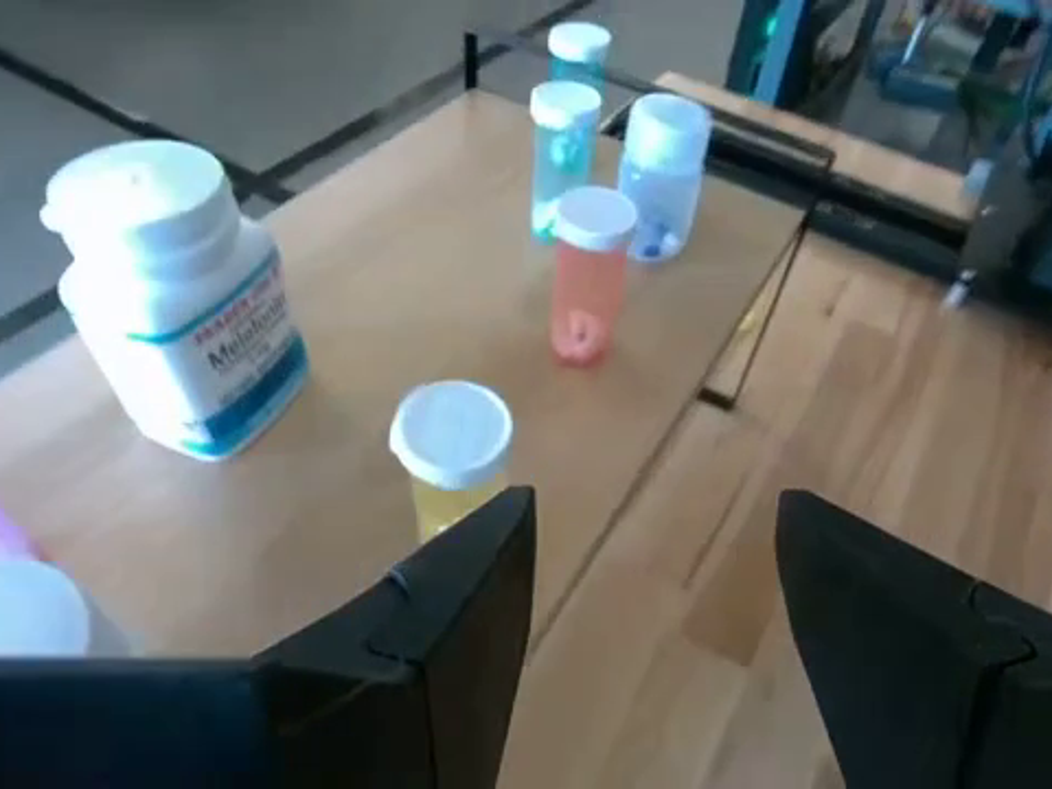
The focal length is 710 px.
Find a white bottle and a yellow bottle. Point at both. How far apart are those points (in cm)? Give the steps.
White bottle: at (176, 296), depth ≈ 17.6 cm
Yellow bottle: at (454, 448), depth ≈ 16.0 cm
Gap across the image ≈ 8.2 cm
Depth gap = 17.6 − 16.0 = 1.6 cm
Straight-line distance = √(gap across the image² + depth gap²) = √(8.2² + 1.6²) = 8.4 cm
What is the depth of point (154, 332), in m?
0.176
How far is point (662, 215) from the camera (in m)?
0.294
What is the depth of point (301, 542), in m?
0.205
